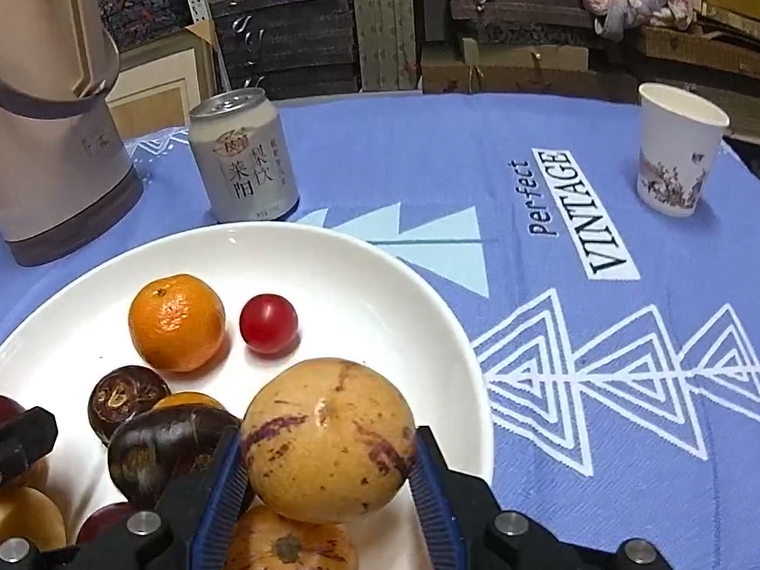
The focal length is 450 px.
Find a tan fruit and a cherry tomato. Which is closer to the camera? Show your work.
Tan fruit: pixel (286, 569), depth ~ 11.0 cm
Cherry tomato: pixel (269, 326), depth ~ 19.8 cm
Depths: 11.0 < 19.8
Answer: tan fruit
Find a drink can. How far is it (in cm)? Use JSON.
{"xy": [233, 129], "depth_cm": 25.8}
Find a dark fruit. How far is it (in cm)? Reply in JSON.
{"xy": [132, 389], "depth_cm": 17.8}
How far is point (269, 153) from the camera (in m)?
0.278
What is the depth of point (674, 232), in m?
0.233
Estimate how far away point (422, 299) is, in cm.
17.9
